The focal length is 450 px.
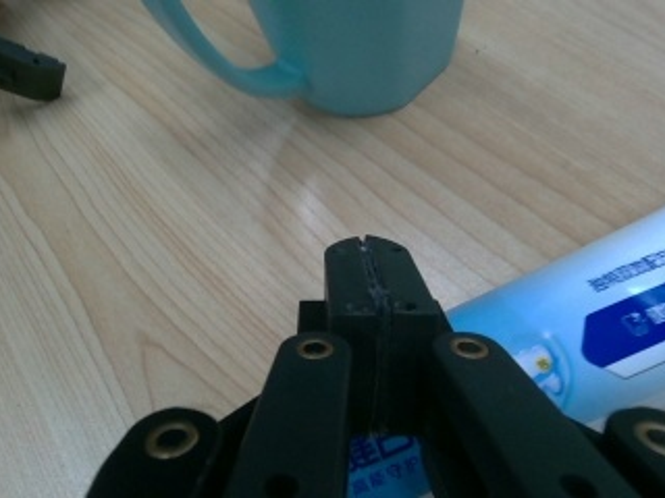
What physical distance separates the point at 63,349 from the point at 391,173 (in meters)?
0.13

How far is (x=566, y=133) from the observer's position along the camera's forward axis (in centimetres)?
15.8

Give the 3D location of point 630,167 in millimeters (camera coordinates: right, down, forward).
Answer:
(97, -27, 148)

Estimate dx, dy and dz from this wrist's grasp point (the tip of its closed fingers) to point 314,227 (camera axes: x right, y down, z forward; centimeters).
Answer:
(-1.3, -1.4, 4.7)

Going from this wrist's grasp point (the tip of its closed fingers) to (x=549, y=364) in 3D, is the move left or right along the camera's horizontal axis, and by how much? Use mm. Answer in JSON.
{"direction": "right", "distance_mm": 39}

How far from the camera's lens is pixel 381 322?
76mm

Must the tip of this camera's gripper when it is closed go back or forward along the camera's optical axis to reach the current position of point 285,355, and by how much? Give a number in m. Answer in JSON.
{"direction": "back", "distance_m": 0.045}

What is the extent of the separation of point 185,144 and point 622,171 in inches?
6.39

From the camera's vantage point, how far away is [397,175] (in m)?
0.16

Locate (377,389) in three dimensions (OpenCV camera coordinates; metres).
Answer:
(0.008, 0.024, 0.077)

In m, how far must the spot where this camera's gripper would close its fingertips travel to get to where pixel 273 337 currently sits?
0.05

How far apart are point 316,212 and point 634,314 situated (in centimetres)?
9.9

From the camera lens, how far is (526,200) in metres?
0.15

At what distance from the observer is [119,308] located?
6.22 inches

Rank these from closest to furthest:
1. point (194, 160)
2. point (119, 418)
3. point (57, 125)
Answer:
point (119, 418), point (194, 160), point (57, 125)

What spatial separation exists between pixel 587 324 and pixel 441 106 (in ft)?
0.34

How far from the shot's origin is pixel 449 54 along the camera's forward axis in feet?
0.58

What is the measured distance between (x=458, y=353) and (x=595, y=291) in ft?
0.17

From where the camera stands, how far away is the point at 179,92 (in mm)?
204

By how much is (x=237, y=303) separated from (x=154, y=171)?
74 millimetres

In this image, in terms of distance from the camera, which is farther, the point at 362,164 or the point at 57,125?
the point at 57,125

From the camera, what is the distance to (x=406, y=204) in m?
0.16

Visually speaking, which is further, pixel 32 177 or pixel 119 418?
pixel 32 177

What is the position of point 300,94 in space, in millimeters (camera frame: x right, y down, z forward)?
(-13, -60, 175)

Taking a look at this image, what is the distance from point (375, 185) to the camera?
163mm

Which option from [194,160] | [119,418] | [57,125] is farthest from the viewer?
[57,125]

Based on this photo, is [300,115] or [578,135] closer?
[578,135]
